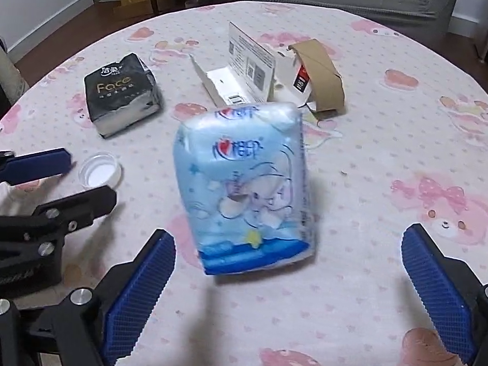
1. Estimate the blue tissue pack at (246,189)'s real width, not how big it looks in the image.
~6 cm
2. What's the distance from my viewpoint to the blue tissue pack at (246,189)?
~13 cm
3. How far back from the lens is the brown tape roll at (321,82)?
~22 cm
